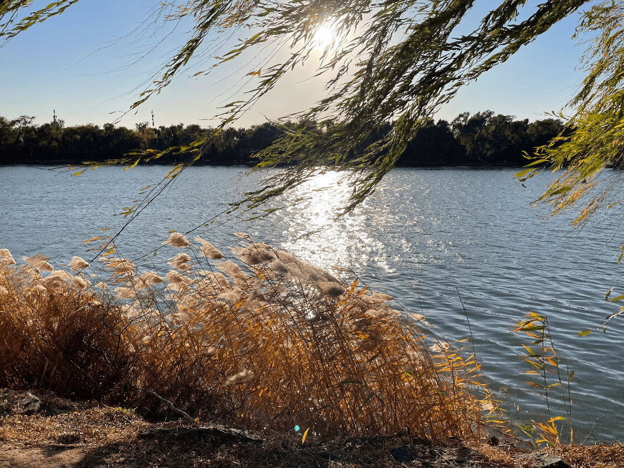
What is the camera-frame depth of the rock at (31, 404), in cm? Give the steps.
Opposite edges: (28, 391), (28, 414)
Physical size across the line of sight ≈ 19.3 cm
Size in the image = 414 - 391 = 23 px
Focal length ≈ 460 px
Depth = focal length * physical size / size in the image = 460 * 19.3 / 23 = 386.0 cm
